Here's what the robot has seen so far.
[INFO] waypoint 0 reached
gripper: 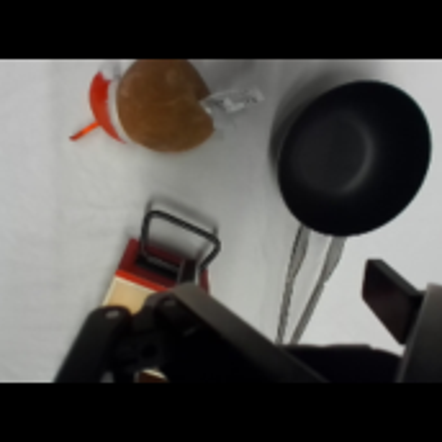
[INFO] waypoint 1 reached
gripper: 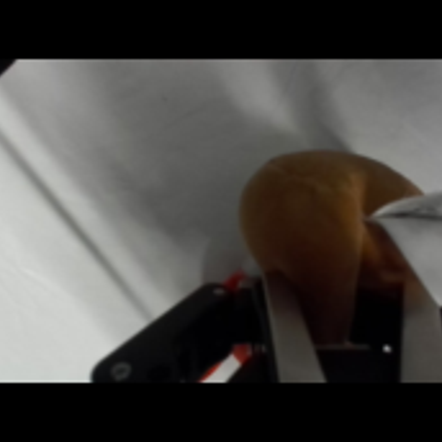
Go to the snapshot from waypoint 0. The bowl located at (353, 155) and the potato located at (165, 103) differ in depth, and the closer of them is the potato.
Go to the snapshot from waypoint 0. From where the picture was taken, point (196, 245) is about 0.434 m away.
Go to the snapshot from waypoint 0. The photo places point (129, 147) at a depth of 0.385 m.
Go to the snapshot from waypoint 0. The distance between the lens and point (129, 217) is 0.414 m.
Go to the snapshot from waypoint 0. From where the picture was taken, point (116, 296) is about 0.356 m away.
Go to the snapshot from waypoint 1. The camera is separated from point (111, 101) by 0.169 m.
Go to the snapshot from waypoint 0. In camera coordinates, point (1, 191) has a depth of 0.389 m.
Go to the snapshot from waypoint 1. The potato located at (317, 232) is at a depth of 0.111 m.
